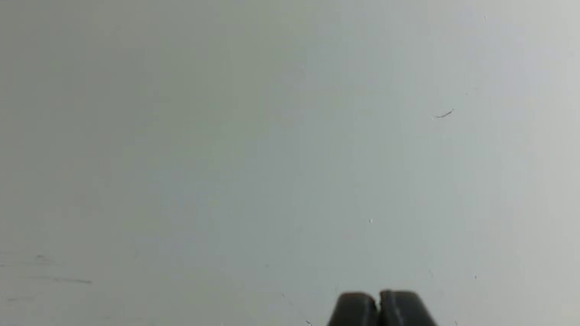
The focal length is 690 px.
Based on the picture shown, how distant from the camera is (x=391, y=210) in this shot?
82.9 cm

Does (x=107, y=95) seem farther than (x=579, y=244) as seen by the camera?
Yes

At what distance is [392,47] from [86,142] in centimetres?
42.5

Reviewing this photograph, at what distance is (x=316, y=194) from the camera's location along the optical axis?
0.861m

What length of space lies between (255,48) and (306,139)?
0.128 m

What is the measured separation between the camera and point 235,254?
2.984ft

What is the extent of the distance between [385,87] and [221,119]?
0.704 feet

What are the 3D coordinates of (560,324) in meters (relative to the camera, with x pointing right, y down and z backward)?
(0.309, 0.185, -0.769)

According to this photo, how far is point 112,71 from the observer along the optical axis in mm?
919

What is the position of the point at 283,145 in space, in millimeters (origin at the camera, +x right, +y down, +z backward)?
(-7, -21, -865)

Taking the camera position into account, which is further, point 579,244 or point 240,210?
point 240,210

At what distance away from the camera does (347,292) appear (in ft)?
2.831

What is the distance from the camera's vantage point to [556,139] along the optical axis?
29.58 inches

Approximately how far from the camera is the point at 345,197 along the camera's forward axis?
848 millimetres

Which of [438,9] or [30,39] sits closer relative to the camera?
[438,9]

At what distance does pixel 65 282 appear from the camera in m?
0.986

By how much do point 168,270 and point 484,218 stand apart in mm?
423

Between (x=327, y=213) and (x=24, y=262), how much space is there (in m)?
0.441

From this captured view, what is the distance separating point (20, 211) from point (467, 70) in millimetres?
630

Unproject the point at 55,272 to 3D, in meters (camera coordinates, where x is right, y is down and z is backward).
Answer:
(-0.320, 0.150, -0.988)

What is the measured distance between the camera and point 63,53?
933 millimetres
